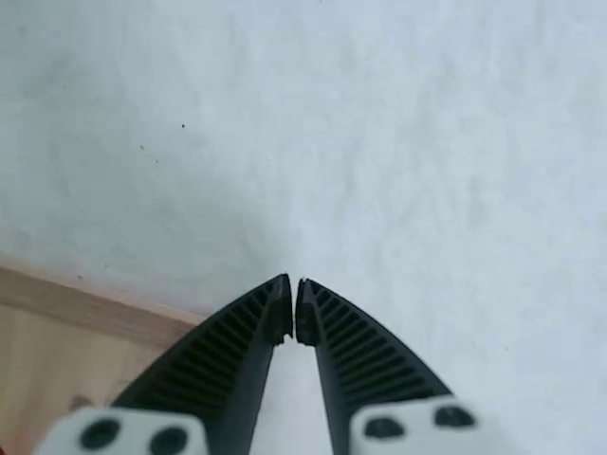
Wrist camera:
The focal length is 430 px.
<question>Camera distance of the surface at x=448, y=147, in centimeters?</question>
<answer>14.0 cm</answer>
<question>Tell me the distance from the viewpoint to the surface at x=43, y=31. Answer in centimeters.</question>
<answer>12.7 cm</answer>
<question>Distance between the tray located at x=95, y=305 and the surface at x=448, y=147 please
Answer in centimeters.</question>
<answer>12.2 cm</answer>
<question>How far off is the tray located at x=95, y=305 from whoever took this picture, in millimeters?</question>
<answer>132 mm</answer>
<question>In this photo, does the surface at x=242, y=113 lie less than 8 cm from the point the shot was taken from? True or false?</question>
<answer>false</answer>
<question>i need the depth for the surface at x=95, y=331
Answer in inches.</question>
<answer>5.4 in</answer>
